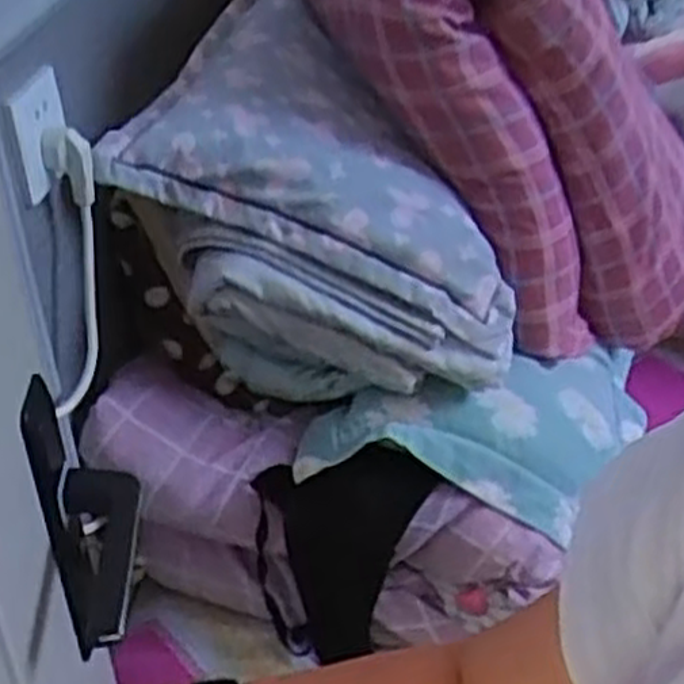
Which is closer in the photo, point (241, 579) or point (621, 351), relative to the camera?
point (241, 579)

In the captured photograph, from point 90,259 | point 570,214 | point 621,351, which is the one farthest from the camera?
point 621,351

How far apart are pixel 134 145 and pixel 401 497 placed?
38.8cm

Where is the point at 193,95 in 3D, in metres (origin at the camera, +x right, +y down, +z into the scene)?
(-0.138, -0.229, 0.915)

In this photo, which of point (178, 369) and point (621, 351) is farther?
point (621, 351)

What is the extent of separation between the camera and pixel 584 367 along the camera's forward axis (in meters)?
1.016

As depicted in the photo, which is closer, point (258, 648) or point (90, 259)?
point (90, 259)

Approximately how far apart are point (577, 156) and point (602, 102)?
0.052 metres

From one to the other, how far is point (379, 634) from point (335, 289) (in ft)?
1.040

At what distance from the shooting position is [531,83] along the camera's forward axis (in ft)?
2.896

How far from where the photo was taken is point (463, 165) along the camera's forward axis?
896mm

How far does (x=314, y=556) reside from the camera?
2.972ft

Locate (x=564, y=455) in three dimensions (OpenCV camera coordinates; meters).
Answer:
(0.200, 0.102, 0.911)

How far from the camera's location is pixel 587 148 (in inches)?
36.09

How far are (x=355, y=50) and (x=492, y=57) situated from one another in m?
0.131

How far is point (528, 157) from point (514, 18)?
0.122 meters

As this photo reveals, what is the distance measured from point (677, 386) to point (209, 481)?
0.653 metres

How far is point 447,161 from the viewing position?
0.896 metres

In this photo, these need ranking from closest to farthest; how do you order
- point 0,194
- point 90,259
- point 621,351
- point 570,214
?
point 0,194, point 90,259, point 570,214, point 621,351

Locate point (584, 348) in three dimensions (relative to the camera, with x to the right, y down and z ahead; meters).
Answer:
(0.252, 0.007, 1.050)

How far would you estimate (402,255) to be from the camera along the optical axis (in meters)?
0.860

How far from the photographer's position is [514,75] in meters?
0.877

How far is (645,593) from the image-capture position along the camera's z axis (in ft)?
1.013
